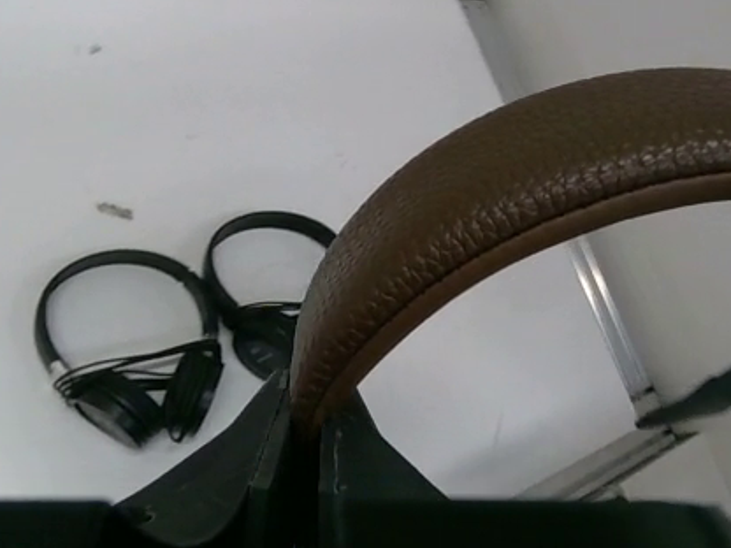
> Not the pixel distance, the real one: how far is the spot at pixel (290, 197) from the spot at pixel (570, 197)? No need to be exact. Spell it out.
Sixty-three centimetres
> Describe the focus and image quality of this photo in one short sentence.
The image is somewhat soft and grainy, with dark blurry shapes along the bottom edge.
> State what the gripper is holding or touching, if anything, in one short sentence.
The gripper appears to be holding a curved, padded band with a brown leather-like covering.
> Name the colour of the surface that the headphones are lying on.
White or pale grey
